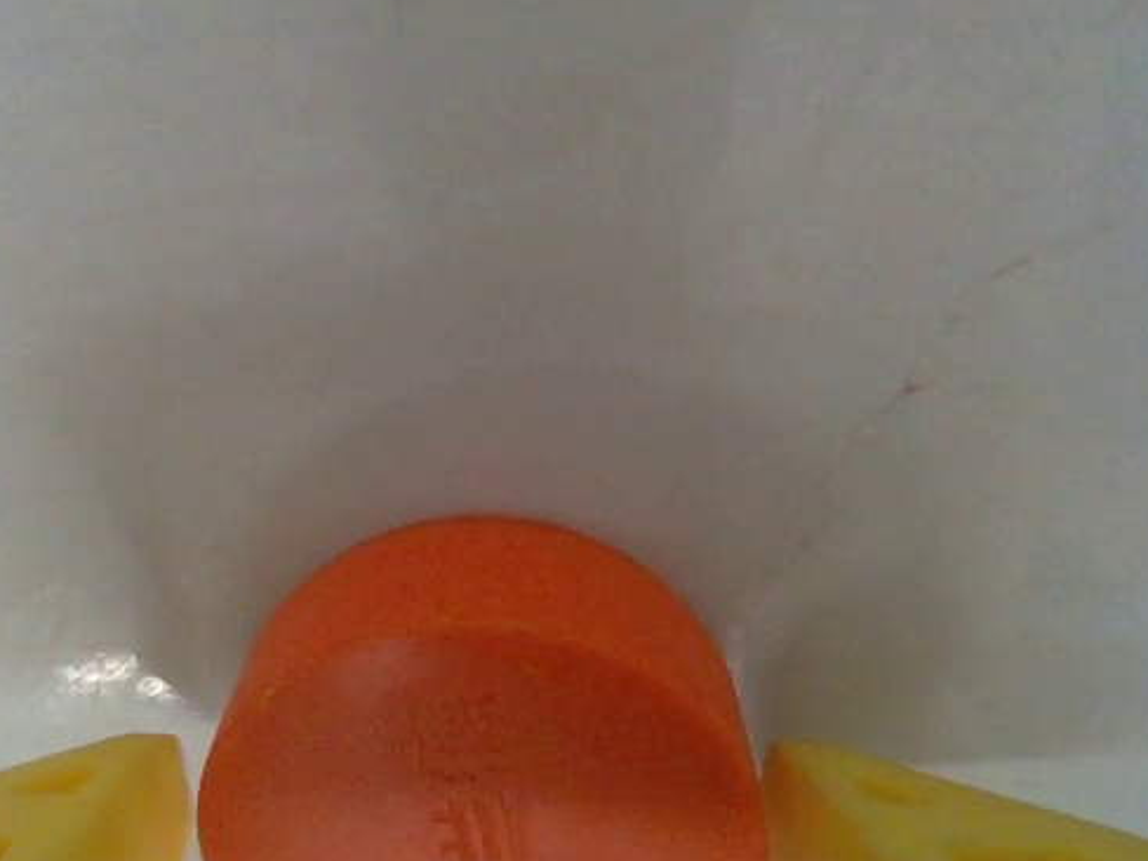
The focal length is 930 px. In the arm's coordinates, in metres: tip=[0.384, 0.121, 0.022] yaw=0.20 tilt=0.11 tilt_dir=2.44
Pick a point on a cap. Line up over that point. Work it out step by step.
Cap: pixel (485, 791)
Where the gripper would land: (472, 782)
Gap right in the image ≈ 0.002 m
Gap up in the image ≈ 0.011 m
Image right, in the arm's axes = (cos(yaw), sin(yaw)) = (cos(0.20), sin(0.20)) = (0.980, 0.199)
Image up, in the arm's axes = (-sin(yaw), cos(yaw)) = (-0.199, 0.980)
Move = gap right × image right + gap up × image up = 0.002 × (0.980, 0.199) + 0.011 × (-0.199, 0.980) = (0.000, 0.011) m
New position = tip + move = (0.384, 0.121) + (0.000, 0.011) = (0.384, 0.132) m
Length of the move = √(0.000² + 0.011²) = 0.011 m
Lined up to begin with (within 0.02 m)? 0.011 < 0.02, so yes
